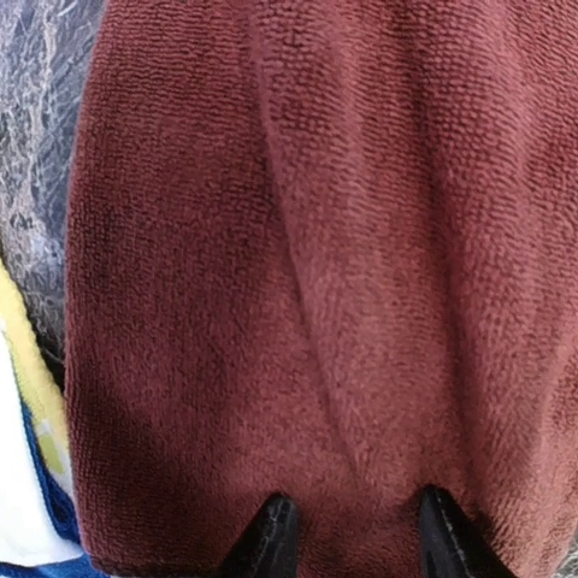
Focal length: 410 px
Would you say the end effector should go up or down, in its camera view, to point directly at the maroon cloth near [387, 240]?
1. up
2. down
1

